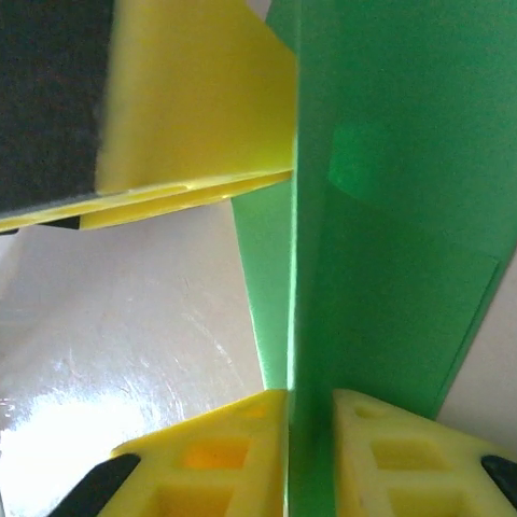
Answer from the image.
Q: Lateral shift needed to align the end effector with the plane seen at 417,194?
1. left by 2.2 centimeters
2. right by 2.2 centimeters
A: 2
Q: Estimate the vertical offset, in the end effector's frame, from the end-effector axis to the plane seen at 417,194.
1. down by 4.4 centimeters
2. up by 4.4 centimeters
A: 2
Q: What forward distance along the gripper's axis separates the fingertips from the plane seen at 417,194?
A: 1.8 centimeters
